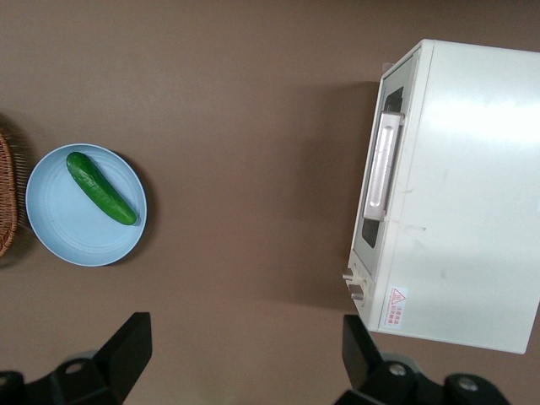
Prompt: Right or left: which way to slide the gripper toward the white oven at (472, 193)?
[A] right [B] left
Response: [A] right

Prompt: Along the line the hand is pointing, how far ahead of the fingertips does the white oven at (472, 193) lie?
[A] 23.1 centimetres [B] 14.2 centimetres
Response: [A] 23.1 centimetres

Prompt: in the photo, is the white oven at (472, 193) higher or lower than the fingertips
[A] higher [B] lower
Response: [A] higher

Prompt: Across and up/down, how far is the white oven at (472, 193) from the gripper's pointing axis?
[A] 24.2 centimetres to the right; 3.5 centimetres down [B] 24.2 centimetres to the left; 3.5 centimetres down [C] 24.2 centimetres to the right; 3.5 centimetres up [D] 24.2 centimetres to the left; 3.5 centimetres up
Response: [C] 24.2 centimetres to the right; 3.5 centimetres up

